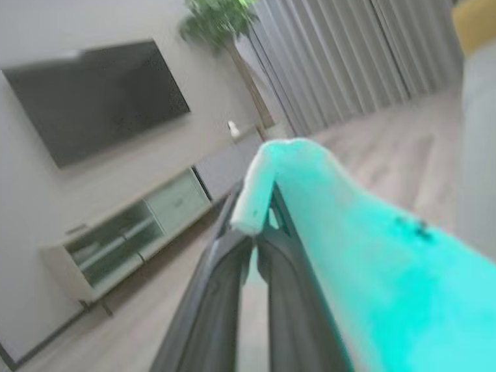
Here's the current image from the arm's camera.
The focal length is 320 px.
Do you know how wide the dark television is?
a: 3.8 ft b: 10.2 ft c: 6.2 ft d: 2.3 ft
d
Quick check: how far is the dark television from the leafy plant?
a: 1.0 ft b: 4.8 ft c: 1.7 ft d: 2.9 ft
b
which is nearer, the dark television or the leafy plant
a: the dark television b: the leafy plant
a
